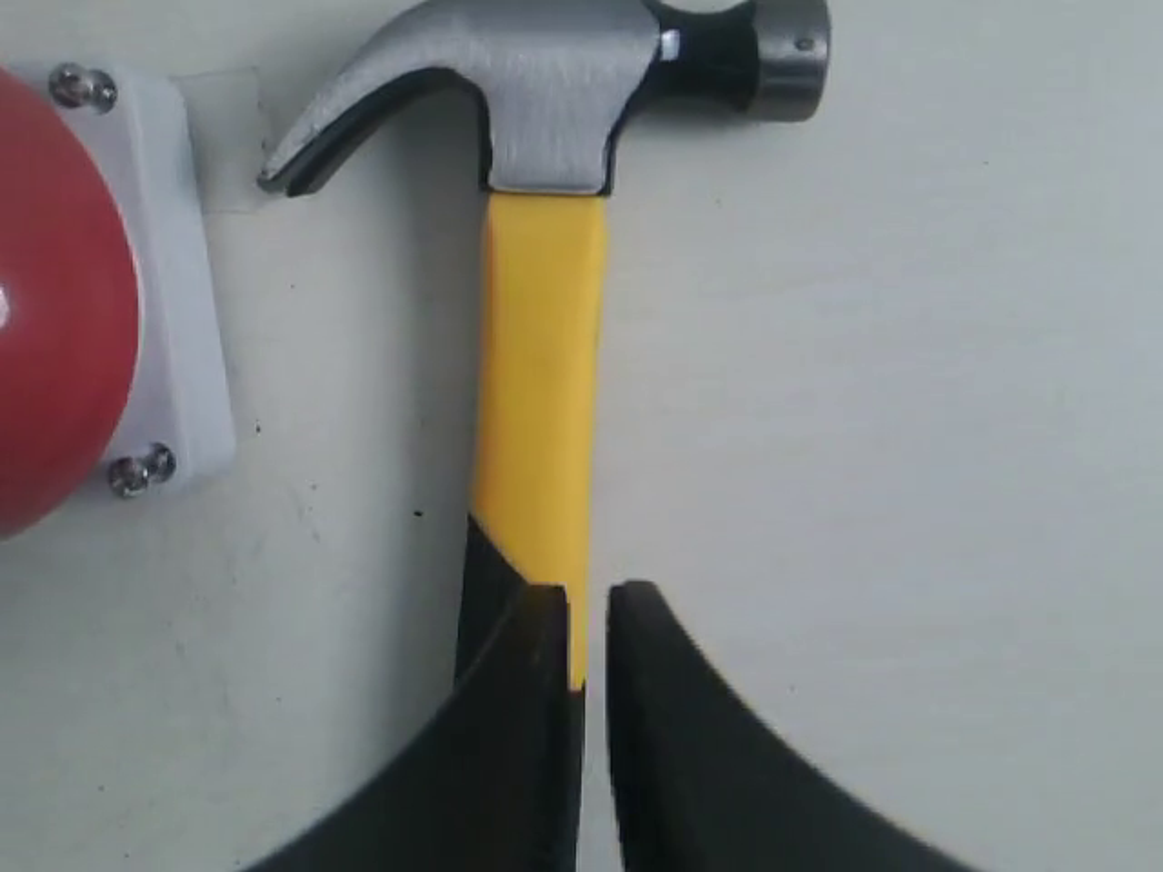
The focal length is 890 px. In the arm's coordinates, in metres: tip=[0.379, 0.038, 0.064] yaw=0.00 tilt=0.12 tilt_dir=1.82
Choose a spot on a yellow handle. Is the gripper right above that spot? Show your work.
Yellow handle: at (540, 364)
Spot straight below the gripper: (592, 488)
Error right in the picture: about -0.012 m
Error up in the picture: about 0.026 m
Picture right, in the arm's axes = (cos(yaw), sin(yaw)) = (cos(0.00), sin(0.00)) = (1.000, 0.000)
Picture up, in the arm's axes = (-sin(yaw), cos(yaw)) = (0.000, 1.000)
Move = error right * picture right + error up * picture up = -0.012 * (1.000, 0.000) + 0.026 * (0.000, 1.000) = (-0.012, 0.026) m
Target = tip + move = (0.379, 0.038) + (-0.012, 0.026) = (0.367, 0.064) m
Distance to move = sqrt((-0.012)^2 + 0.026^2) = 0.029 m
Lined up (within 0.02 m)? 0.029 >= 0.02, so no
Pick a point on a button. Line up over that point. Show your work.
Button: at (55, 327)
Spot straight below the gripper: (592, 488)
Error right in the picture: about -0.089 m
Error up in the picture: about 0.036 m
Picture right, in the arm's axes = (cos(yaw), sin(yaw)) = (cos(0.00), sin(0.00)) = (1.000, 0.000)
Picture up, in the arm's axes = (-sin(yaw), cos(yaw)) = (0.000, 1.000)
Move = error right * picture right + error up * picture up = -0.089 * (1.000, 0.000) + 0.036 * (0.000, 1.000) = (-0.089, 0.036) m
Target = tip + move = (0.379, 0.038) + (-0.089, 0.036) = (0.290, 0.074) m
Distance to move = sqrt((-0.089)^2 + 0.036^2) = 0.096 m
Already lined up (within 0.02 m)? 0.096 >= 0.02, so no
